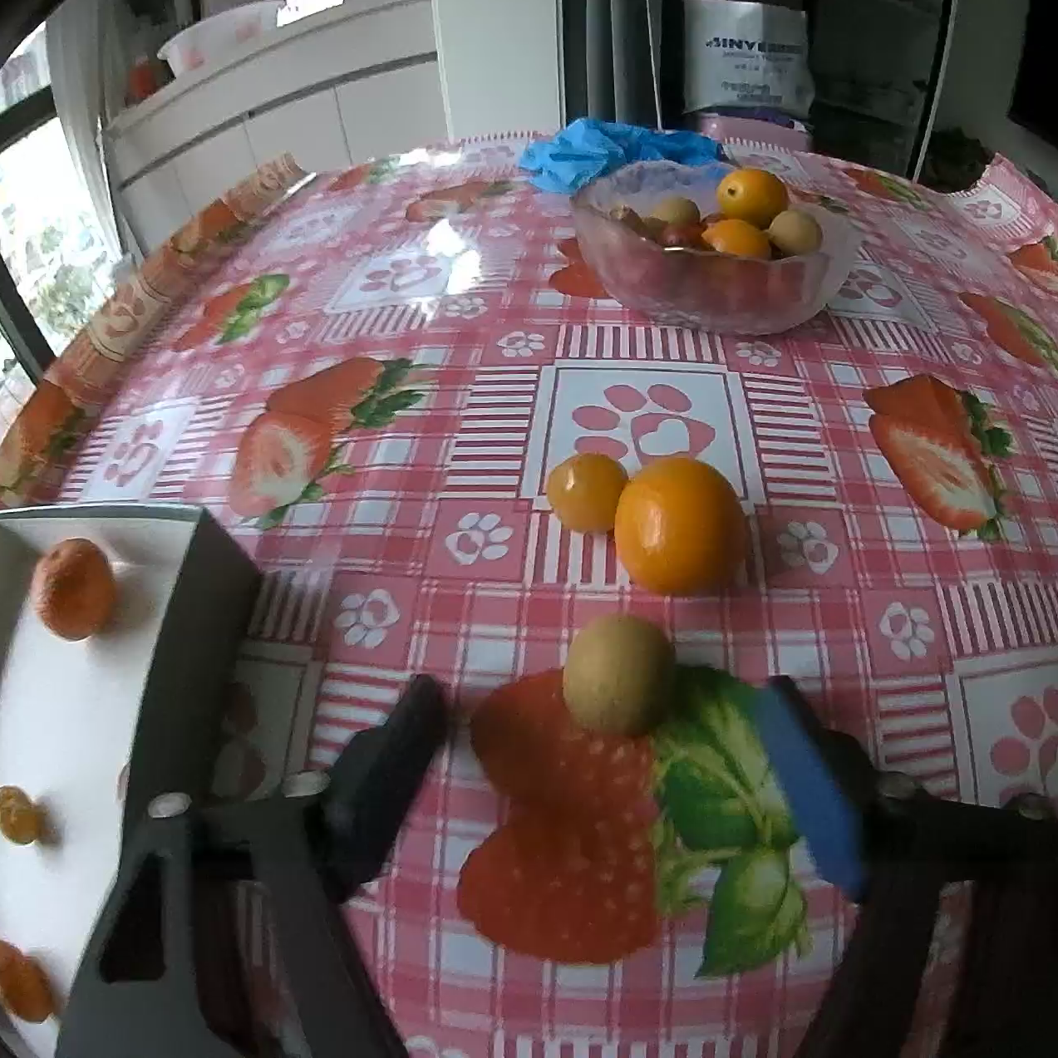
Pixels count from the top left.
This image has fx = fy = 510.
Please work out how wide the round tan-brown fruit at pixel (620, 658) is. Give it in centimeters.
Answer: about 2.3 centimeters
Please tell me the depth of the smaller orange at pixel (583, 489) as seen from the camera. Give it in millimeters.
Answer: about 134 millimeters
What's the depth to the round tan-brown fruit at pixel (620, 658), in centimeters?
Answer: about 10.4 centimeters
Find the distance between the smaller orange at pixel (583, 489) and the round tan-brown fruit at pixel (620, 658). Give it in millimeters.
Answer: about 49 millimeters
